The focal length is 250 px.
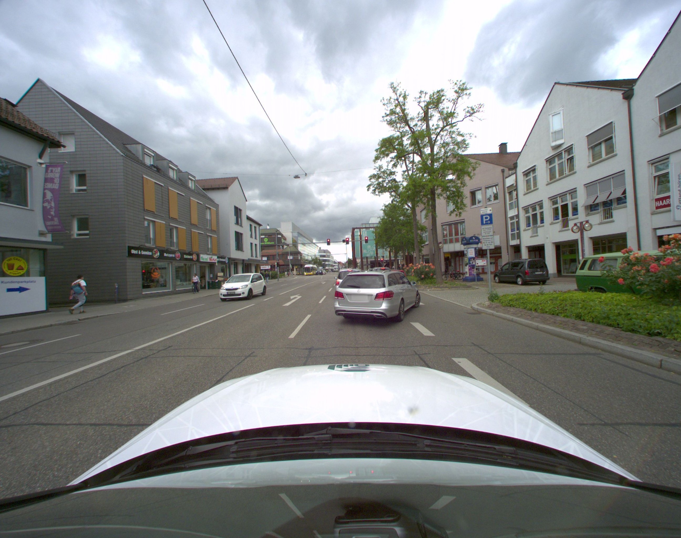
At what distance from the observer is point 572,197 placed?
65.6 ft

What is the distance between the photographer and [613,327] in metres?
5.02

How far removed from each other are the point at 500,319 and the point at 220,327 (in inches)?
313

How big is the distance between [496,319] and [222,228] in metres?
30.0

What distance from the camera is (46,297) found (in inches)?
465

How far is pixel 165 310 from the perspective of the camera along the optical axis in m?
11.3

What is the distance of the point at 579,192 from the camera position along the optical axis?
1910 centimetres

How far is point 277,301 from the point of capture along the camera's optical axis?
1243cm

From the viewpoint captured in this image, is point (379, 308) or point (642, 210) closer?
point (379, 308)

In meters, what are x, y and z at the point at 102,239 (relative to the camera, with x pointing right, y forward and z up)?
(-15.02, 15.75, 1.67)

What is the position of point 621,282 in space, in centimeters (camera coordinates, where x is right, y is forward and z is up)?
(687, 634, -38)

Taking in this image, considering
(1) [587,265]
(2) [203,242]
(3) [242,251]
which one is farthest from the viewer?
(3) [242,251]

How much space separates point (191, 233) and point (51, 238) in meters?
10.7

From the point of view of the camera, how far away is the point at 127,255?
15.8m

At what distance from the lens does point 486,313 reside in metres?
8.41

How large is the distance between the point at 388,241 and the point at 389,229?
5.41ft

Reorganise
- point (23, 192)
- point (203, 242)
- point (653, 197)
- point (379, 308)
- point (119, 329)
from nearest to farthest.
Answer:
1. point (379, 308)
2. point (119, 329)
3. point (23, 192)
4. point (653, 197)
5. point (203, 242)

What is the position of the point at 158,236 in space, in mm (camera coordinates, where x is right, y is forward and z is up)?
(-13514, 18384, 2236)

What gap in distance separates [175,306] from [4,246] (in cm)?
654

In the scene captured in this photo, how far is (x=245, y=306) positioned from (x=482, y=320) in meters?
9.05

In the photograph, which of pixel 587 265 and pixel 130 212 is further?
pixel 130 212

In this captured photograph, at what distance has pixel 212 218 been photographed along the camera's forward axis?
2607cm
